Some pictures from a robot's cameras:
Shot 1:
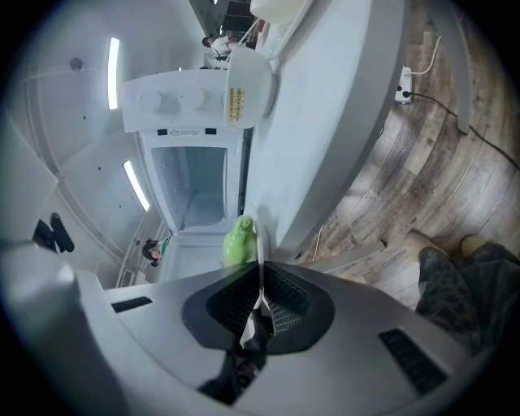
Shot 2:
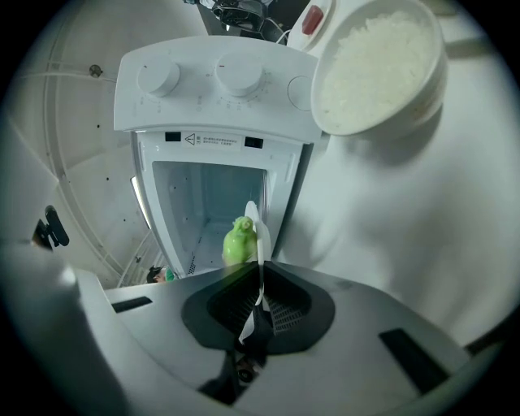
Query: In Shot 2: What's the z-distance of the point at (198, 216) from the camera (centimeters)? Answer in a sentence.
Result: I'd estimate 39.9 centimeters.
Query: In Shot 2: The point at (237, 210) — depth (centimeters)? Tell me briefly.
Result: About 46.9 centimeters.
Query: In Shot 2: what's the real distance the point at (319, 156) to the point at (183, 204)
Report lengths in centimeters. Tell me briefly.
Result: Straight line: 32.2 centimeters.
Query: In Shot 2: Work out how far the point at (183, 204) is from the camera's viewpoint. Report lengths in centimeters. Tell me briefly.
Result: Looks like 28.9 centimeters.
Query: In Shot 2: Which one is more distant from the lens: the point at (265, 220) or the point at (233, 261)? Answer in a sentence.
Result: It would be the point at (265, 220).
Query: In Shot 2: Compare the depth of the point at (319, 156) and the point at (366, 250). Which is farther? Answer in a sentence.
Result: The point at (319, 156) is further.
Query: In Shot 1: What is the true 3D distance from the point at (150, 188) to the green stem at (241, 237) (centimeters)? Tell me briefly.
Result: Roughly 30.8 centimeters in a straight line.
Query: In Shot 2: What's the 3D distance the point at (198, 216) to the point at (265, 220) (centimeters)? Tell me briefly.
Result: About 30.2 centimeters.
